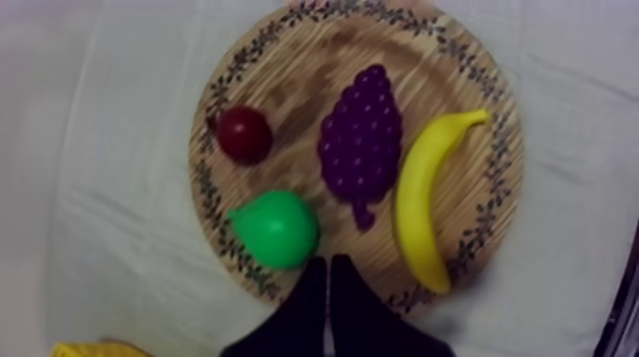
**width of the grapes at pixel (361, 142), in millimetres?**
66 mm

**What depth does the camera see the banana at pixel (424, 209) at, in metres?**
0.289 m

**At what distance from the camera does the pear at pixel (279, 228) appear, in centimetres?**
29.6 cm

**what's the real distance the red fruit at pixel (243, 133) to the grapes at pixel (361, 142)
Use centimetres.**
10.8 cm

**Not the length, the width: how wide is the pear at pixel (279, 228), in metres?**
0.067 m

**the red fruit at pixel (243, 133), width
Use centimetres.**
4.8 cm

